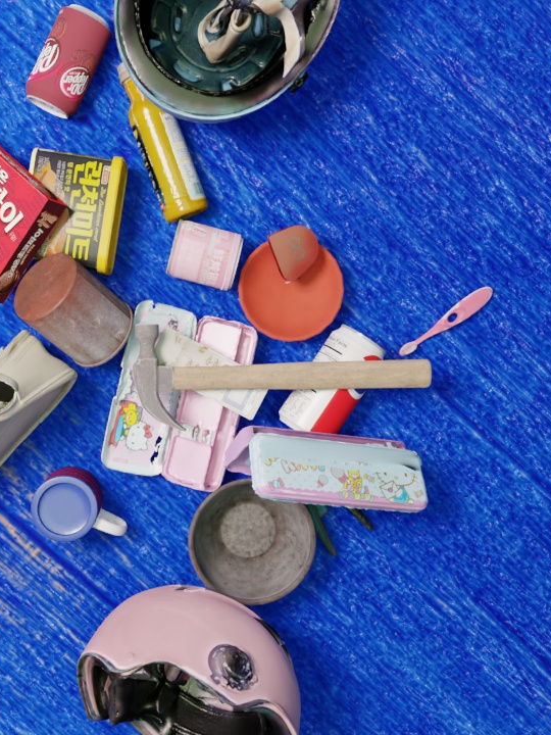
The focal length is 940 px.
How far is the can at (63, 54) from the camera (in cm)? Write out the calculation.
Edge pixels: (91, 10), (44, 111)
Actual span ≈ 12.6 cm
Apparent span = √((91 - 44)² + (111 - 10)²) = 111 px
Distance = focal length × actual span / apparent span = 940 × 12.6 / 111 = 106.7 cm
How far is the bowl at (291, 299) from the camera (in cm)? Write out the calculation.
Edge pixels: (238, 291), (344, 291)
Actual span ≈ 12.4 cm
Apparent span = 344 - 238 = 106 px
Distance = focal length × actual span / apparent span = 940 × 12.4 / 106 = 110.0 cm
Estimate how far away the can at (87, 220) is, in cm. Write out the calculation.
Edge pixels: (96, 157), (96, 272)
Actual span ≈ 13.1 cm
Apparent span = 272 - 157 = 115 px
Distance = focal length × actual span / apparent span = 940 × 13.1 / 115 = 107.1 cm
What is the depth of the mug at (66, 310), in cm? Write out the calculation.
Edge pixels: (27, 272), (121, 348)
Actual span ≈ 13.7 cm
Apparent span = √((121 - 27)² + (348 - 272)²) = 121 px
Distance = focal length × actual span / apparent span = 940 × 13.7 / 121 = 106.4 cm
